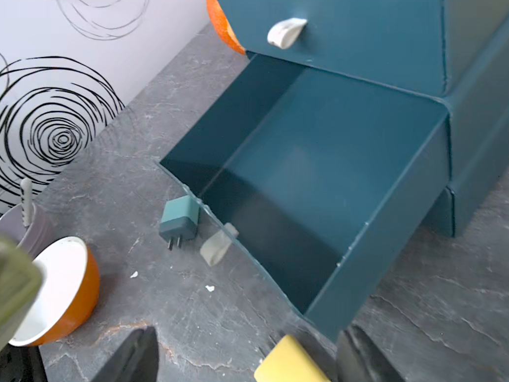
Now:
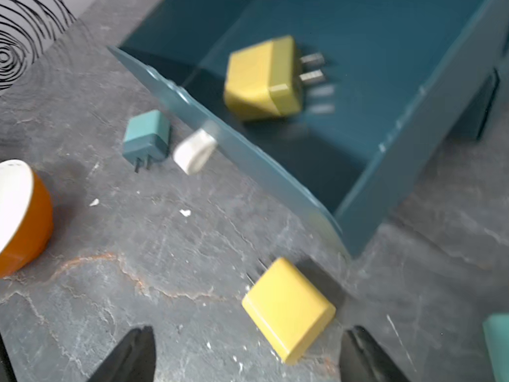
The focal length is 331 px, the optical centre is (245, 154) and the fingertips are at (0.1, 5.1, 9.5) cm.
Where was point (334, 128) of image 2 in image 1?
[323, 228]
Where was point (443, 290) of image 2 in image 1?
[426, 372]
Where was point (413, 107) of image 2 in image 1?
[361, 235]
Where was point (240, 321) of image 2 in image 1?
out of view
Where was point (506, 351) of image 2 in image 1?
out of view
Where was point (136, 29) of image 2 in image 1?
[175, 147]
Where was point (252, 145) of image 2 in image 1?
[249, 254]
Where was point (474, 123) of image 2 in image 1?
[447, 224]
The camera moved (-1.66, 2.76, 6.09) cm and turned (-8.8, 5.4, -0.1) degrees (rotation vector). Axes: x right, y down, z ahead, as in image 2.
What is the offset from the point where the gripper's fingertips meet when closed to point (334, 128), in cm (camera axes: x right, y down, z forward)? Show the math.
Match in image 1: (323, 228)
Lens distortion: small, but non-square pixels can throw off triangulation
Depth: about 19.3 cm
Right of the camera = (x - centre x) * depth / focal length = (334 - 245) * 19.3 / 331 = 5.2 cm
Down from the camera = (y - centre y) * depth / focal length = (128 - 154) * 19.3 / 331 = -1.5 cm
From the fingertips = (right, down, depth) - fingertips = (5.2, -1.5, 19.3) - (0.1, 5.1, 9.5) = (5.1, -6.6, 9.8) cm
Would closing now pinch that exact spot? no
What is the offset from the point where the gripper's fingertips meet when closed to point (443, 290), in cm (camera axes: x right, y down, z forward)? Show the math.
Match in image 1: (426, 372)
Lens distortion: small
With the camera's turn undone = (426, 372) rotated by (8.8, -5.4, 0.1) degrees = (375, 298)
Disparity in x = 375 - 443 = -68 px
Pixels from centre = 375 - 245 = 130 px
Depth = (focal length * move right - pixels from centre * move ahead) / disparity = (331 * (-1.66) - 130 * 6.09) / (-68) = (-549.46 - 791.7) / (-68) = -1341.16 / (-68) = 19.7 cm
Right of the camera: about 11.8 cm
Down from the camera: about 7.6 cm
From the fingertips = (right, down, depth) - fingertips = (11.8, 7.6, 19.7) - (0.1, 5.1, 9.5) = (11.7, 2.5, 10.2) cm
Would closing now pinch that exact spot? no
